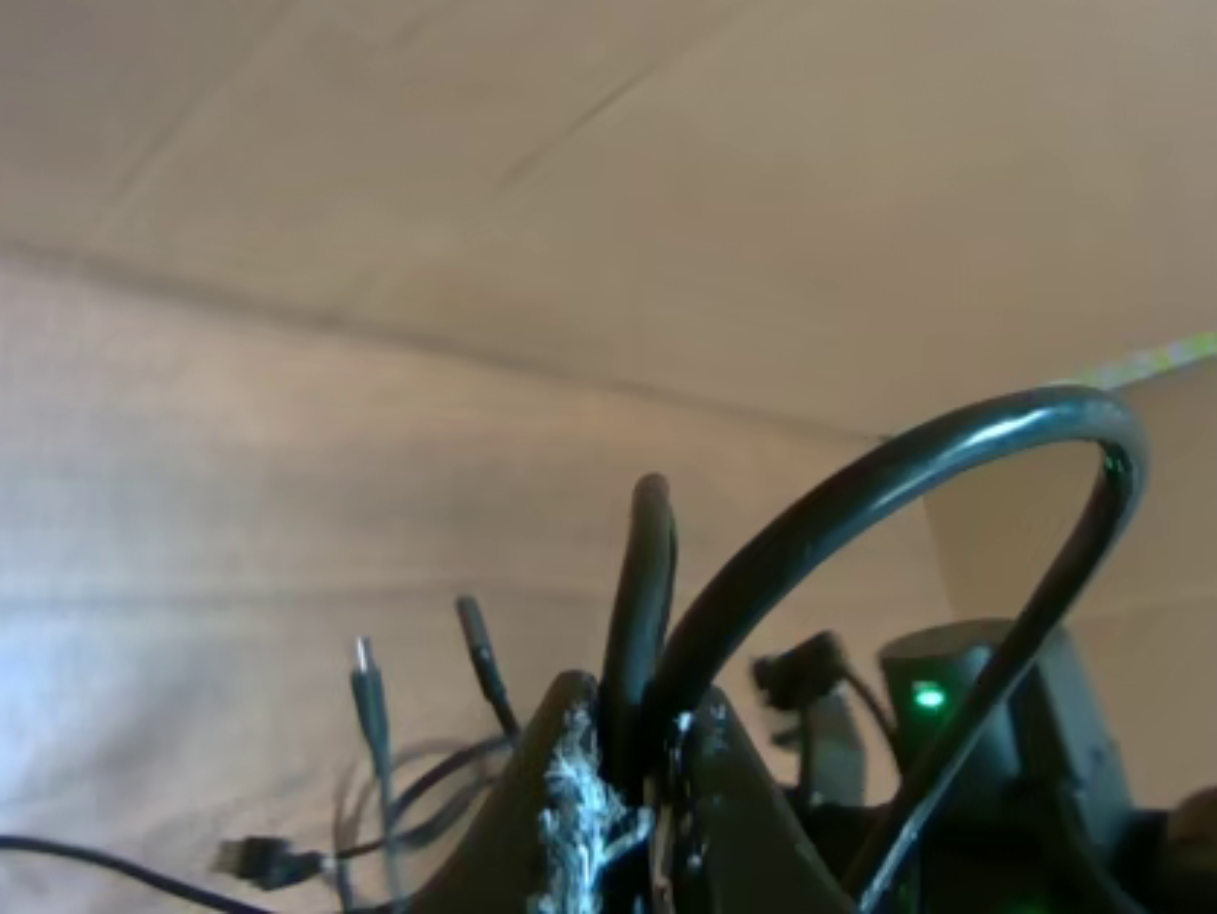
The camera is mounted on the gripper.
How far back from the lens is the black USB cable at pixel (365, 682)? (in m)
roughly 0.510 metres

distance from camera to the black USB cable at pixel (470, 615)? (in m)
roughly 0.576 metres

